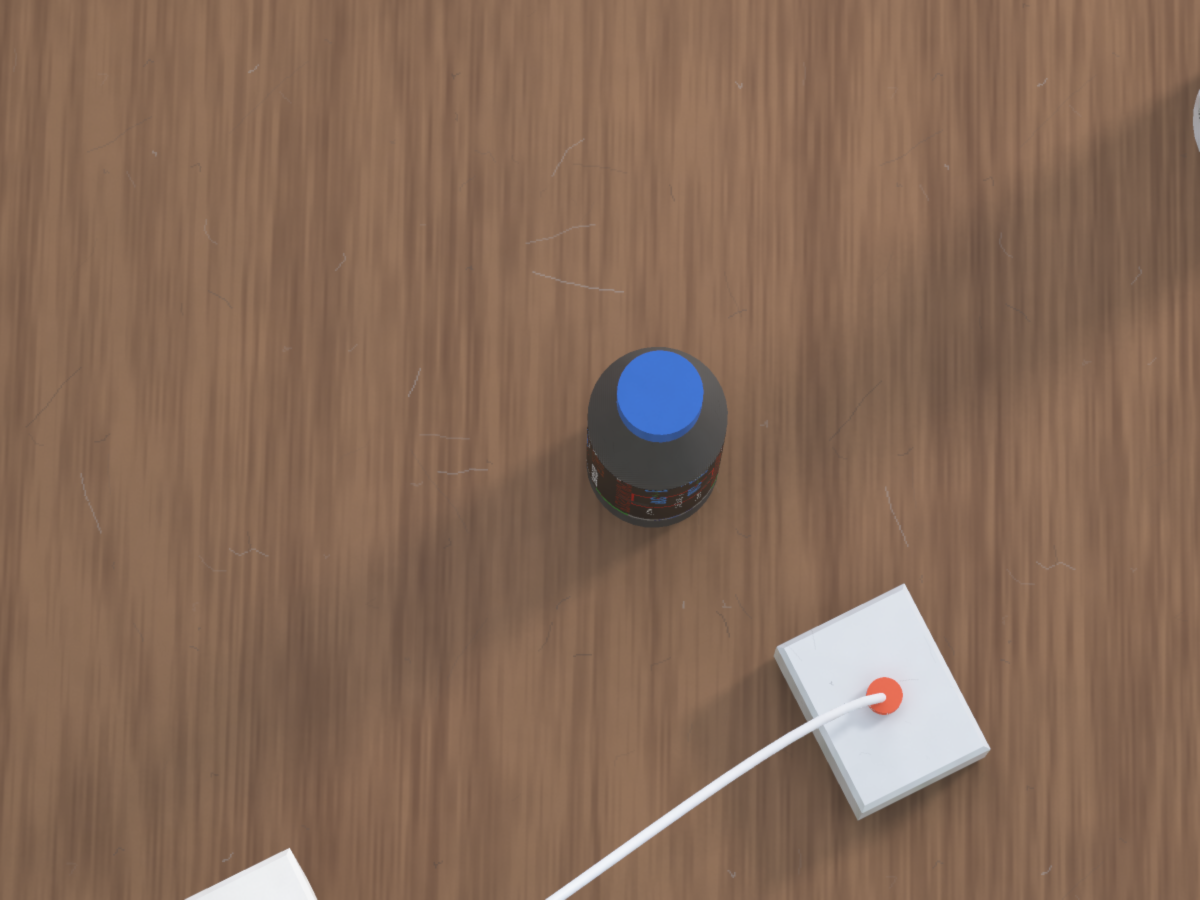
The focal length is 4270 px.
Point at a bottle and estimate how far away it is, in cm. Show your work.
Location: (655, 436)
Endpoints: (587, 432), (723, 441)
Apparent span = √((723 − 587)² + (441 − 432)²) = 136 px
Real span ≈ 4.8 cm
Depth = focal length × real span ÷ apparent span = 4270 × 4.8 ÷ 136 = 150.7 cm
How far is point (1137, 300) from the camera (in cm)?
161.9
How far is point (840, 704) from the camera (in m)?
1.56
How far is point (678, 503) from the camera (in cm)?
156.0
